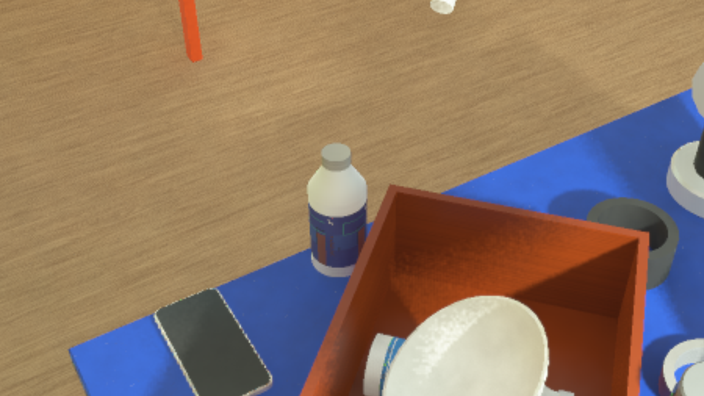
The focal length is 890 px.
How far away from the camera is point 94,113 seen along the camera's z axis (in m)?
2.313

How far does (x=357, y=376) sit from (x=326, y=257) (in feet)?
0.470

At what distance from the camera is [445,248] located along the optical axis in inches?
36.54

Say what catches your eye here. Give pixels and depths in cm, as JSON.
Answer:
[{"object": "phone", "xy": [213, 351], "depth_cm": 89.2}]

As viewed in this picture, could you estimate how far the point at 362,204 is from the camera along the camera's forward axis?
0.924m

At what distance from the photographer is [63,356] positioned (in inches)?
67.94

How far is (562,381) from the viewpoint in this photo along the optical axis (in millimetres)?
862

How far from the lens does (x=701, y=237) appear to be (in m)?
1.012

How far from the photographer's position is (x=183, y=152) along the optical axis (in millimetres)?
2186

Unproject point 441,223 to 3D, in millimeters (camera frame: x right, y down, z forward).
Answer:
(92, 25, 907)

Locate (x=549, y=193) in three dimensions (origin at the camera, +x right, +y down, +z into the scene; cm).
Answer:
(24.2, -0.6, 107.4)

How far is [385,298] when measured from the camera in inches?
37.29
